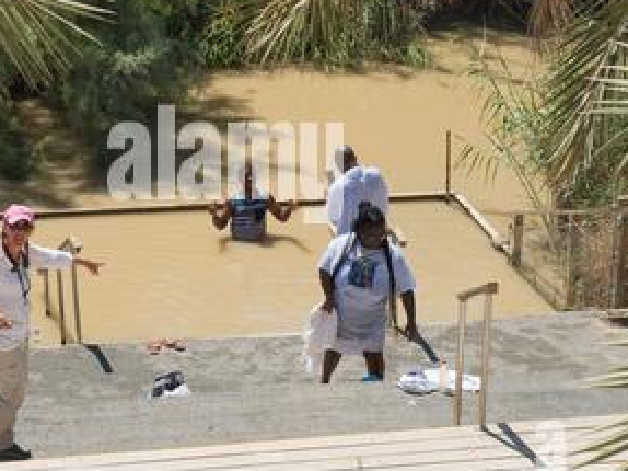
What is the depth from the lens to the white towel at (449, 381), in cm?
1448.8
